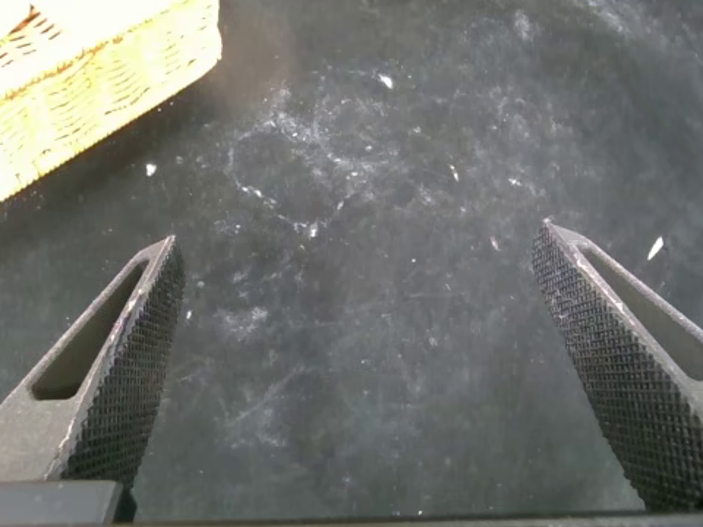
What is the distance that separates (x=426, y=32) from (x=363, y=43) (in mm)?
50

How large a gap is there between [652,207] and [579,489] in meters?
0.198

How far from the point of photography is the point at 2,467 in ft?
0.204

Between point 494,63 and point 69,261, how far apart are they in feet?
0.978

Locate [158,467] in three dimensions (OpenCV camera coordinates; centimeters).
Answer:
(-8.4, 8.9, 20.1)

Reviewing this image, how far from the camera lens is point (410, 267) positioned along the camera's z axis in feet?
0.878

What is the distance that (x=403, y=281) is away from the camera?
0.865ft

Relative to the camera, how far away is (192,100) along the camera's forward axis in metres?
0.260

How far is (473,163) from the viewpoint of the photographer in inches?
11.97

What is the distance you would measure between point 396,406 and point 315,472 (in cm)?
5.1

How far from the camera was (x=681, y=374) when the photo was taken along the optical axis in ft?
0.259

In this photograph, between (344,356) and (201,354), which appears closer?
(201,354)

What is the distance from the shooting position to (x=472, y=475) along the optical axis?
9.47 inches

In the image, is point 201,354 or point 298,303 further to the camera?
point 298,303

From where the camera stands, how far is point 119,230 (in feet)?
0.743

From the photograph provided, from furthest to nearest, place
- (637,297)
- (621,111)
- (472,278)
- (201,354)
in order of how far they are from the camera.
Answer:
(621,111)
(472,278)
(201,354)
(637,297)

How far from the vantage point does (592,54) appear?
370mm

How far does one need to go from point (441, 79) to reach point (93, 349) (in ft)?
0.963

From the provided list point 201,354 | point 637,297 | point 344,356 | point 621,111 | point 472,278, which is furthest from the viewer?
point 621,111

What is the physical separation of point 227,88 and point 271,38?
48 mm

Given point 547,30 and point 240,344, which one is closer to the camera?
point 240,344

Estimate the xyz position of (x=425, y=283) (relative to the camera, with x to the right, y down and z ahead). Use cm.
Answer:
(4.1, 1.1, 26.7)

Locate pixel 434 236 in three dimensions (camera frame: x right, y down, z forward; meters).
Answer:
(0.047, -0.016, 0.278)
